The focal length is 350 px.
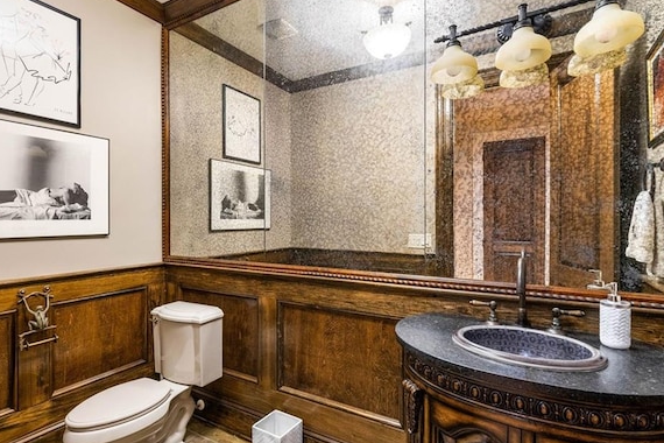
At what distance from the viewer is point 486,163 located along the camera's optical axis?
1.60m

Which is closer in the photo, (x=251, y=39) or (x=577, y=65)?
(x=577, y=65)

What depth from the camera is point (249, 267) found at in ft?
6.93

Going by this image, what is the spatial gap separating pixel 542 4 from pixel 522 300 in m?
1.20

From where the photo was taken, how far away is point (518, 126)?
5.08 ft

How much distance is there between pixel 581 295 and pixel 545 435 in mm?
624

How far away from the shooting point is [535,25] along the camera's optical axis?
4.79 feet

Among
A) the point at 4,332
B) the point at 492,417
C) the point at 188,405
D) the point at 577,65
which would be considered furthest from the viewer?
the point at 188,405

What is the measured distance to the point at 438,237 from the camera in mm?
1679

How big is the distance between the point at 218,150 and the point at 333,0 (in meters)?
1.14

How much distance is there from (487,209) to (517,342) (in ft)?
1.86

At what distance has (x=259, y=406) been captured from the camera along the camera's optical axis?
2.07 meters

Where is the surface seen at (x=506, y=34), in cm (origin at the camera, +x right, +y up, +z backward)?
(73, 78, -152)

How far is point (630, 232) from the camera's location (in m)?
1.29

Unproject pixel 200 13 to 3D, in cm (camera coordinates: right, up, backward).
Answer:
(-90, 142, -240)

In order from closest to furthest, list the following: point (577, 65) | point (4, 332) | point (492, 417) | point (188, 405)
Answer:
1. point (492, 417)
2. point (577, 65)
3. point (4, 332)
4. point (188, 405)

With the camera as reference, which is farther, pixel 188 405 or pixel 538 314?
pixel 188 405

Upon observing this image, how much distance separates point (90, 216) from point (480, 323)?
85.1 inches

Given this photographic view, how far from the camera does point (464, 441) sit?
1065 millimetres

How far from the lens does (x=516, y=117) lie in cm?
156

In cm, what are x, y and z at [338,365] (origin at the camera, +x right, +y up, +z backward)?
(3, -77, -184)

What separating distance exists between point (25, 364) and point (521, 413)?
2.23 metres
